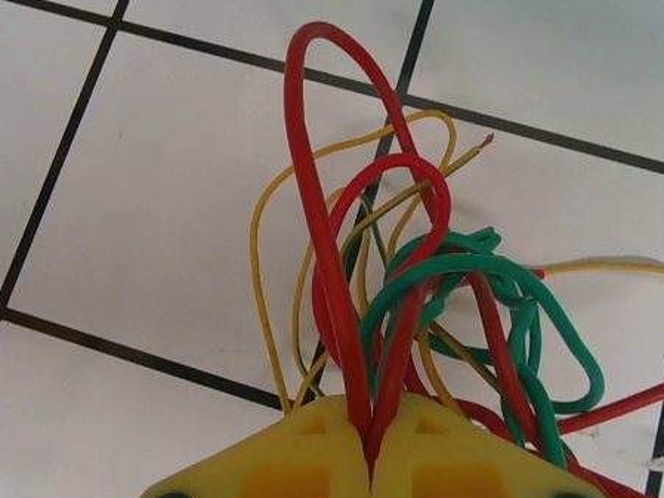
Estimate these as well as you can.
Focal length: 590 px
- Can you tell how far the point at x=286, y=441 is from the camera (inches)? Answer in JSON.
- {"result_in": 3.1}
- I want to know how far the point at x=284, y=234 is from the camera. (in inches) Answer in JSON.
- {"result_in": 7.1}
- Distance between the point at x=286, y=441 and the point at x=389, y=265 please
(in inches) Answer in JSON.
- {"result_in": 3.7}
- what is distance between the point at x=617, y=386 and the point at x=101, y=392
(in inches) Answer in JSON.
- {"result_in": 6.0}
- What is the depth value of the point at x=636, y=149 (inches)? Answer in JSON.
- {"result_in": 6.9}
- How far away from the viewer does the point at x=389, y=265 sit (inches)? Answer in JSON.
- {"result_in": 6.6}
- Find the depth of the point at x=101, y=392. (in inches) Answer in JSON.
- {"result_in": 7.1}
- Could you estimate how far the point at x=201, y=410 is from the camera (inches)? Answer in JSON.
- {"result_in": 6.9}
